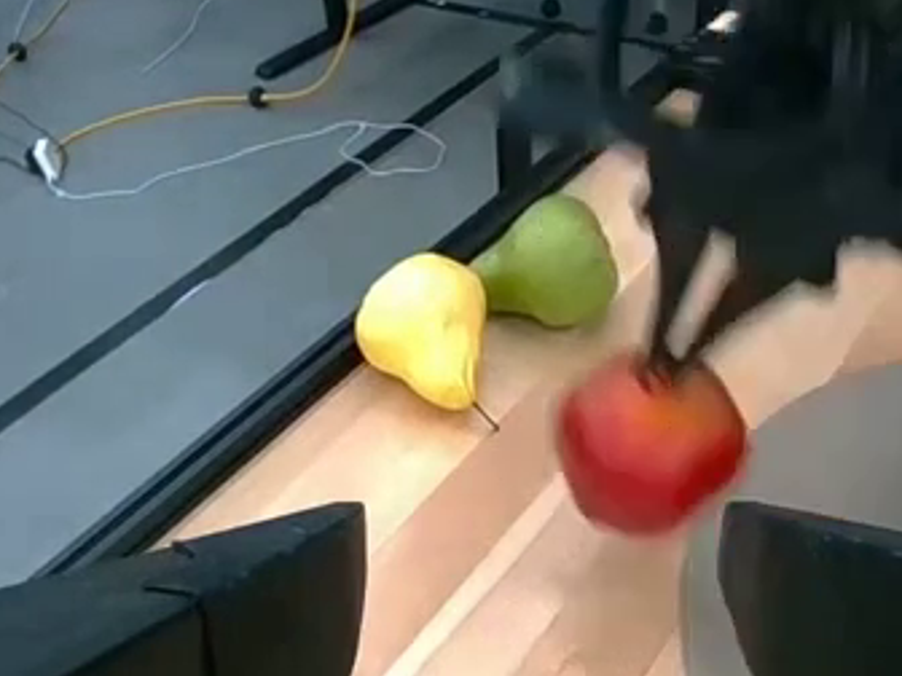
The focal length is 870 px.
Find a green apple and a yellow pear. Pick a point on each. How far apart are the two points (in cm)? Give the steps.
Green apple: at (543, 264), depth ≈ 55.5 cm
Yellow pear: at (422, 325), depth ≈ 50.6 cm
Difference across the image ≈ 8.7 cm
Depth difference = 55.5 − 50.6 = 4.9 cm
Distance = √(difference across the image² + depth difference²) = √(8.7² + 4.9²) = 10.0 cm
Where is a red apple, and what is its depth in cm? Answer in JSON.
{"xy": [653, 441], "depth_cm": 33.3}
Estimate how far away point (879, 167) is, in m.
0.247
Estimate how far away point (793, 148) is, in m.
0.256
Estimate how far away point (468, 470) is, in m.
0.513
